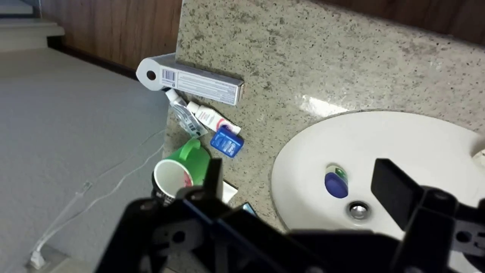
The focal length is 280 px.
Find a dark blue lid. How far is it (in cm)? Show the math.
Pixel: (337, 189)
Edges: (325, 175), (346, 196)
Size in pixels = √((346 - 325)² + (196 - 175)²) = 30 px
Physical size ≈ 4.6 cm
Distance = focal length × physical size / size in pixels = 280 × 4.6 / 30 = 42.9 cm
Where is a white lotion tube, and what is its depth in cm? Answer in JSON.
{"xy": [211, 118], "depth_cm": 48.9}
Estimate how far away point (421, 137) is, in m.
0.404
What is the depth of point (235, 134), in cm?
49.5
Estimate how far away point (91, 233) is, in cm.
61.3
